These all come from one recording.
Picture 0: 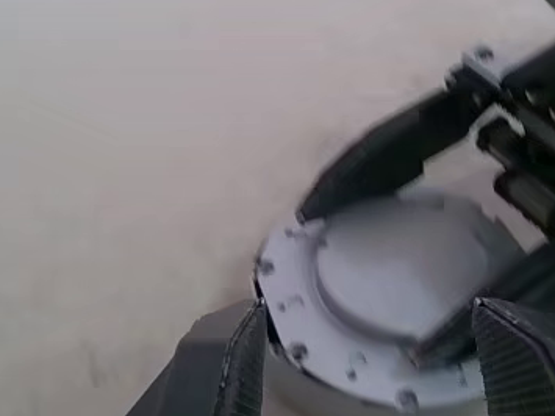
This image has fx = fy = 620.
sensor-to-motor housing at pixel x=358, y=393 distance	17.1 cm.
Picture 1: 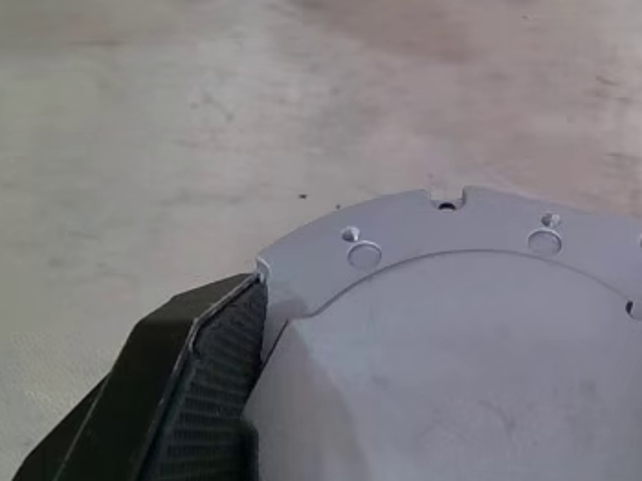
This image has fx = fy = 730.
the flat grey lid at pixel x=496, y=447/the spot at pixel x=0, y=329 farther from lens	The spot at pixel x=0, y=329.
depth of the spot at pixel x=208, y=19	18.1 cm.
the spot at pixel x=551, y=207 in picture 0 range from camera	19.0 cm.
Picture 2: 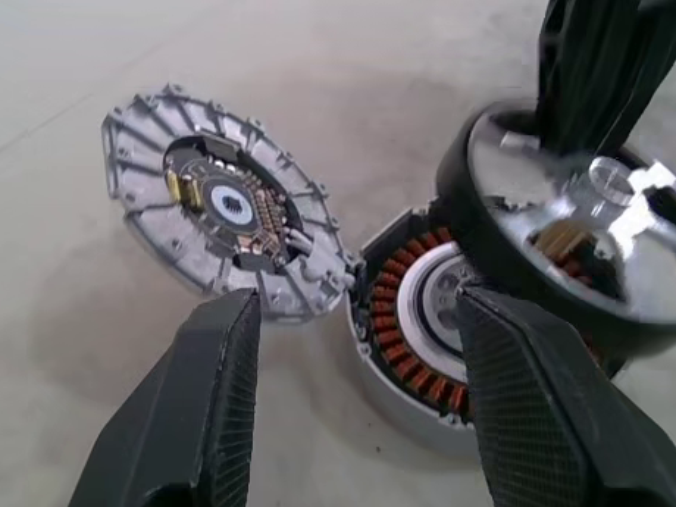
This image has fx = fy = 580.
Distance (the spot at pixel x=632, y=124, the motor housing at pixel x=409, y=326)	8.3 cm.
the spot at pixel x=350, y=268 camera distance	17.5 cm.
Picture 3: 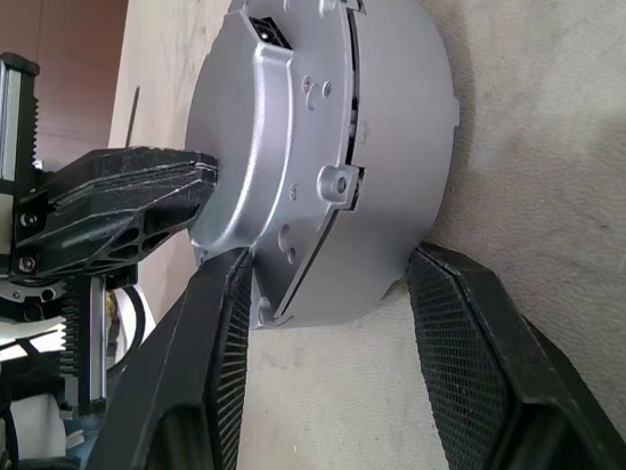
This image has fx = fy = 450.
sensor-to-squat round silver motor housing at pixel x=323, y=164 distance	8.4 cm.
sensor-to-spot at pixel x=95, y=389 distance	15.4 cm.
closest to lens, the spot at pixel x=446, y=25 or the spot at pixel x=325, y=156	The spot at pixel x=325, y=156.
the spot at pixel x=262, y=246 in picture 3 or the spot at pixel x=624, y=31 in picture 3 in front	The spot at pixel x=624, y=31 in picture 3.
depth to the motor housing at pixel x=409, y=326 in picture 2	17.1 cm.
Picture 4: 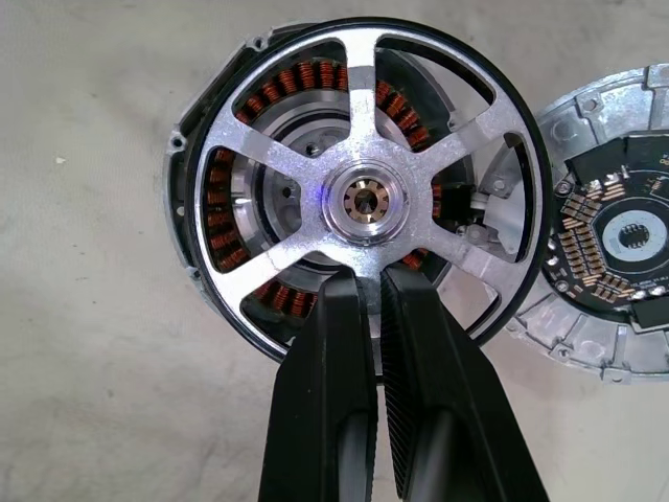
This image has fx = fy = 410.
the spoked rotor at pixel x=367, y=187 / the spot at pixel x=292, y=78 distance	3.4 cm.
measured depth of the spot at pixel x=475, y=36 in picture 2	32.3 cm.
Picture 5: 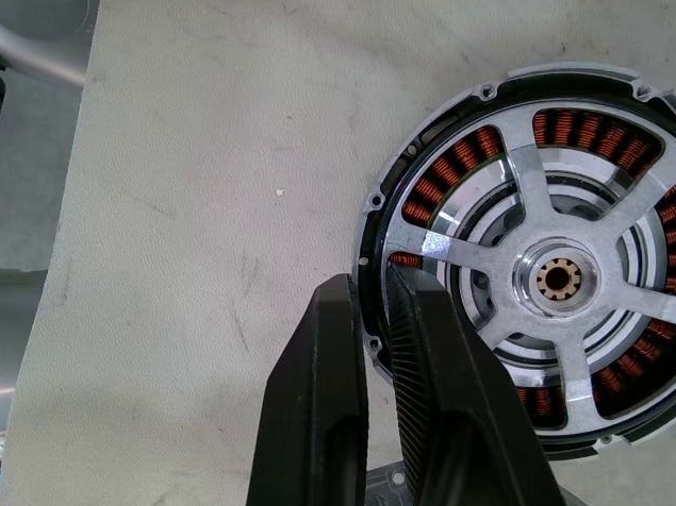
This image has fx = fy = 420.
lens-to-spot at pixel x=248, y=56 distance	13.6 cm.
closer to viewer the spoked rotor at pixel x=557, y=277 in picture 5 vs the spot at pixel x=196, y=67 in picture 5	The spoked rotor at pixel x=557, y=277 in picture 5.
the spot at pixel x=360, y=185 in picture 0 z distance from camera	21.9 cm.
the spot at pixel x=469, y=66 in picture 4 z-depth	9.3 cm.
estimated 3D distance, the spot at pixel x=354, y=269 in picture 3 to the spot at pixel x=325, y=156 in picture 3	2.5 cm.
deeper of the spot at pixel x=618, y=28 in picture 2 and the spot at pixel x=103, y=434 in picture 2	The spot at pixel x=618, y=28 in picture 2.
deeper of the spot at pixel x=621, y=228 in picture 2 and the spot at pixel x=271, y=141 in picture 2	The spot at pixel x=271, y=141 in picture 2.
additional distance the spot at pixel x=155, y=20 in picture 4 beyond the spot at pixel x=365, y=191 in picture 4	3.3 cm.
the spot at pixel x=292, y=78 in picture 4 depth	10.0 cm.
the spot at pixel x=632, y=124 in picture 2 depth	16.1 cm.
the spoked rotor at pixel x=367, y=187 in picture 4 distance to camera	9.3 cm.
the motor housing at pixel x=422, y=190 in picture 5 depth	11.2 cm.
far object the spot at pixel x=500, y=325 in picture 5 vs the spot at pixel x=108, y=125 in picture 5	The spot at pixel x=108, y=125 in picture 5.
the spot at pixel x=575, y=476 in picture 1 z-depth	7.8 cm.
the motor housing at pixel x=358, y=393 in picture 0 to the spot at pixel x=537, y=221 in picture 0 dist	8.2 cm.
